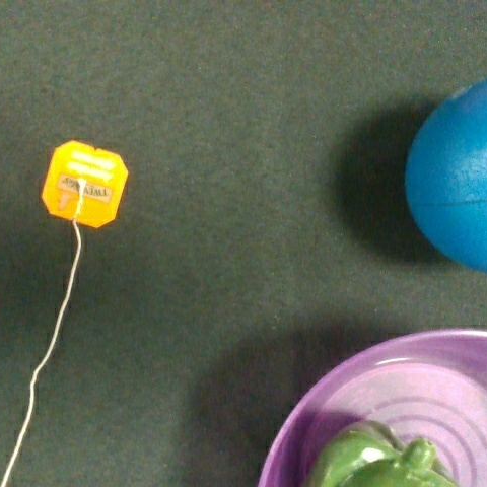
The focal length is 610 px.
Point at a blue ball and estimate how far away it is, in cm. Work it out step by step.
Location: (480, 176)
Edge pixels: (473, 85), (473, 268)
Size in the image = 268 − 85 = 183 px
Actual size ≈ 5.6 cm
Depth = focal length × actual size / size in the image = 610 × 5.6 / 183 = 18.7 cm
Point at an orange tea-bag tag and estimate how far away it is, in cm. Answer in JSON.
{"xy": [84, 184], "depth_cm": 22.4}
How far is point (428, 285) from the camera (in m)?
0.23
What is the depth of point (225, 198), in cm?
22.9
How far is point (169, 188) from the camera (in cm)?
23.0
